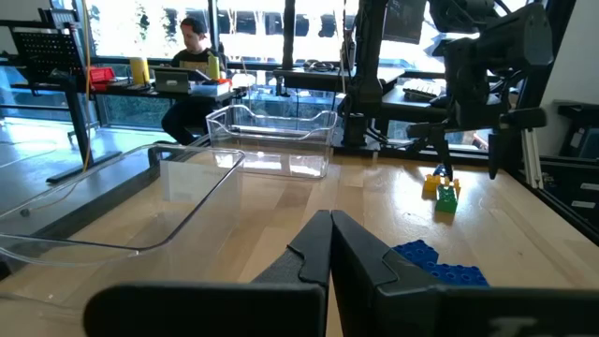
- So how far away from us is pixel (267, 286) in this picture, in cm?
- I'd estimate 3.6 cm.
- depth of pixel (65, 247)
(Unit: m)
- Roughly 0.234 m from the viewpoint.
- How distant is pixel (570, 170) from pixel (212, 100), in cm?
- It comes to 192.8 cm.
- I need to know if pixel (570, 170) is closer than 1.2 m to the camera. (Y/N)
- Y.
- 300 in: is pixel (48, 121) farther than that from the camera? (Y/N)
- N.
